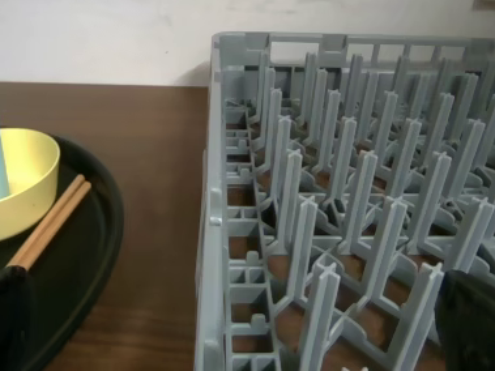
Question: How far past the fingertips, in the pointing direction, is the black tray seen at (75,264)?
Answer: 171 millimeters

Question: Must the end effector translate rightward to align with the black tray seen at (75,264)? Write 1 for yes and 0 for no.
Answer: 0

